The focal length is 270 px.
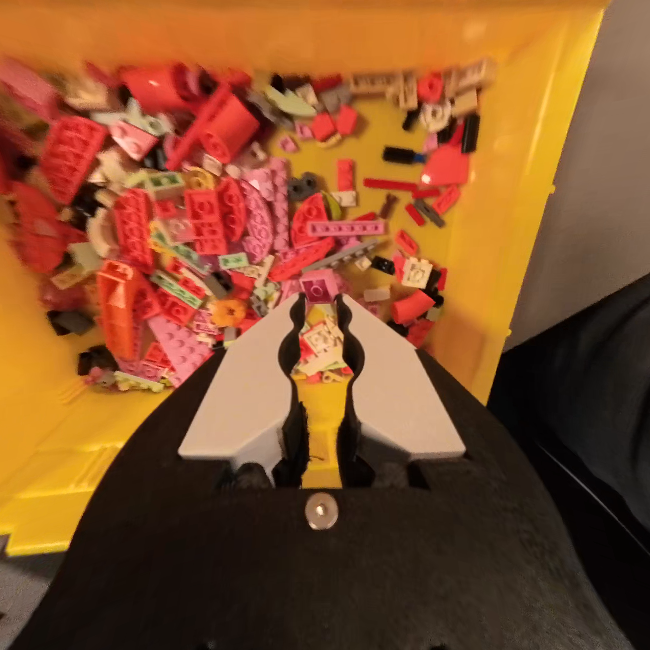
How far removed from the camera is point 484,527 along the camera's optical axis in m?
0.05

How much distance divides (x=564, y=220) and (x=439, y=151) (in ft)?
0.34

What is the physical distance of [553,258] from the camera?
192mm

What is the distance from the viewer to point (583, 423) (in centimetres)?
33.5

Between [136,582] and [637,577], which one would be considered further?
[637,577]

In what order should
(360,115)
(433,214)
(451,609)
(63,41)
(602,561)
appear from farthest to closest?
(602,561), (433,214), (360,115), (63,41), (451,609)

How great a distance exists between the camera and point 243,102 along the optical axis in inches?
5.26

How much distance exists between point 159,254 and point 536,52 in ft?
0.68

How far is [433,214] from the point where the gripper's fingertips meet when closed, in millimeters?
85

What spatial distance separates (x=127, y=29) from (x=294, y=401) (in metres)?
0.14

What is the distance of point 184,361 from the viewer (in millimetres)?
187

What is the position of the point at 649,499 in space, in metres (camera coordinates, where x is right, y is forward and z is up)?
(0.318, 0.267, -0.171)

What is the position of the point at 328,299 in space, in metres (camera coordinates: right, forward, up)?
(0.002, 0.152, 0.014)

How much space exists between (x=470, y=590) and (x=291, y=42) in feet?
0.56

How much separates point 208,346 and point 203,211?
8.9 centimetres

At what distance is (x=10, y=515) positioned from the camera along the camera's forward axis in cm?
13.5

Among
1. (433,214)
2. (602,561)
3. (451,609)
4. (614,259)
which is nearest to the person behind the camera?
(451,609)

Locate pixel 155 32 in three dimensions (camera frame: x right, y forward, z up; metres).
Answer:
(-0.063, 0.101, 0.108)

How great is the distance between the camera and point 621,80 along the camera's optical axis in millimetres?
150

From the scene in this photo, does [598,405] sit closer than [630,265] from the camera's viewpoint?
No

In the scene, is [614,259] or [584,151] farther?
[614,259]

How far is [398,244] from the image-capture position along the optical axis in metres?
0.18

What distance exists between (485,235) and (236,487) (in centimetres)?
16.3

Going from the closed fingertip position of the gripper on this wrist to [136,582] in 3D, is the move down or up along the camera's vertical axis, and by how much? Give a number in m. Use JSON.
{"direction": "down", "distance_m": 0.055}

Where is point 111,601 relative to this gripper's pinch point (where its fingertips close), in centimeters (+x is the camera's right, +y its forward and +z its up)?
(-3.2, -11.2, -5.6)

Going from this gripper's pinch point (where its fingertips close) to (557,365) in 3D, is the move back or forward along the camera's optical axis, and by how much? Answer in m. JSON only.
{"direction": "forward", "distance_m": 0.210}

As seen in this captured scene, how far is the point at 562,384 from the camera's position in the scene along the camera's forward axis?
1.177 feet
